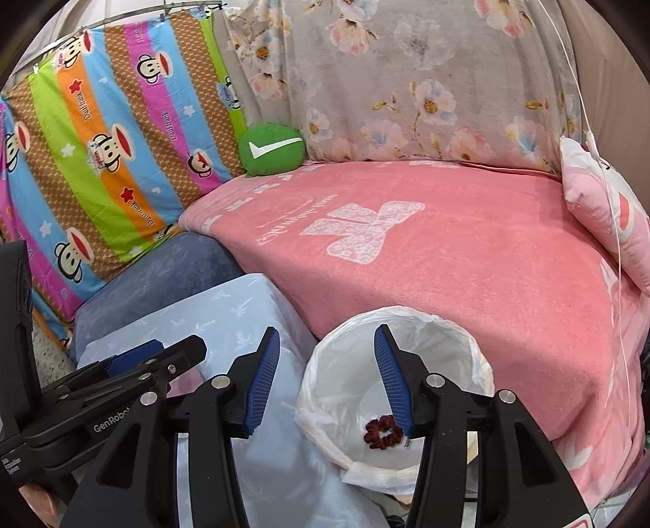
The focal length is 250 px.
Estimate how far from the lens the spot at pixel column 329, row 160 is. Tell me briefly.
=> The spot at pixel column 329, row 160 is at a depth of 116.8 centimeters.
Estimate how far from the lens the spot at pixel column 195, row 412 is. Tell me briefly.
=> The spot at pixel column 195, row 412 is at a depth of 6.2 centimeters.
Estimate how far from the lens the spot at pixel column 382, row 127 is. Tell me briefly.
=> The spot at pixel column 382, row 127 is at a depth of 85.6 centimeters.
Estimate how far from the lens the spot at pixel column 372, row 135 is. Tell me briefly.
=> The spot at pixel column 372, row 135 is at a depth of 91.3 centimeters.
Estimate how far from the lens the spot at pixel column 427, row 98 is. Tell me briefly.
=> The spot at pixel column 427, row 98 is at a depth of 65.6 centimeters.
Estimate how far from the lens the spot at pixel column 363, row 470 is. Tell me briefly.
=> The spot at pixel column 363, row 470 is at a depth of 19.6 centimeters.
